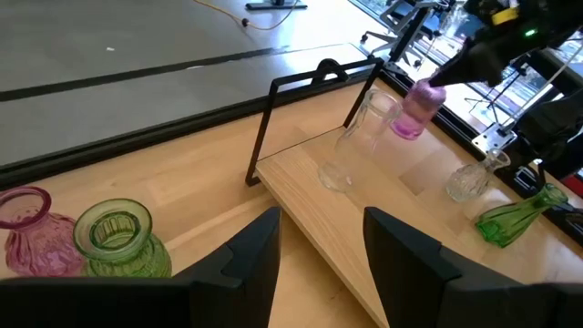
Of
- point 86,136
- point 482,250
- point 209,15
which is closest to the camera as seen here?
point 482,250

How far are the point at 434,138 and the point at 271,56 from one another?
6.177ft

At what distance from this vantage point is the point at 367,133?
34.8cm

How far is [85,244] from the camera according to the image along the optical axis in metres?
0.199

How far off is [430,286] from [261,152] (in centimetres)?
42.9

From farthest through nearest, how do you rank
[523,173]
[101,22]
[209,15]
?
[209,15], [101,22], [523,173]

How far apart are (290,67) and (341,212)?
2056mm

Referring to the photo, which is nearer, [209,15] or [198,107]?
[198,107]

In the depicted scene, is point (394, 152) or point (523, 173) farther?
point (523, 173)

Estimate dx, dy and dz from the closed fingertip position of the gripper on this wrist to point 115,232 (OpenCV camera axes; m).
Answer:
(-0.145, 0.030, 0.110)

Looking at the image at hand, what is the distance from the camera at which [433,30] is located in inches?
93.33

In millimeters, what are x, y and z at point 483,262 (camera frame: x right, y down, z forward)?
(309, 157, 476)

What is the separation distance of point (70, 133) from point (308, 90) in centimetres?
127.8

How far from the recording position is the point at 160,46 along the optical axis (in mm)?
1967

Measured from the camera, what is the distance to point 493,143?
2.282 ft

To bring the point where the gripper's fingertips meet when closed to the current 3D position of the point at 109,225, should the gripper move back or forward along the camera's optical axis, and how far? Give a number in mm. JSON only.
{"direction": "forward", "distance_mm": 109}

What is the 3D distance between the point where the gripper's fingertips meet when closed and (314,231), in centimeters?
26.4

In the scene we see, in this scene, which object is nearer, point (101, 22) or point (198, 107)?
point (198, 107)

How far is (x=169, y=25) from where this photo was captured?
85.00 inches

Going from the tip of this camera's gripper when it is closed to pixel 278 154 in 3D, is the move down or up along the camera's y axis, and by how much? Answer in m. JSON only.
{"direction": "up", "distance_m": 0.037}

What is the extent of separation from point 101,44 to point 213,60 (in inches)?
26.58

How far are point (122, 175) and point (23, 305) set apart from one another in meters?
0.396

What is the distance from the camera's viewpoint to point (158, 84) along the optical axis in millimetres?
1726

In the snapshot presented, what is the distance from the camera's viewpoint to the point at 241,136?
49.1 centimetres

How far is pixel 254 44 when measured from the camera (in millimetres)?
2355

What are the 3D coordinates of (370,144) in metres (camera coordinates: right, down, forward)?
(0.095, -0.028, 0.366)

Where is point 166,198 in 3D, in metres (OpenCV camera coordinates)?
(-0.166, 0.041, 0.382)
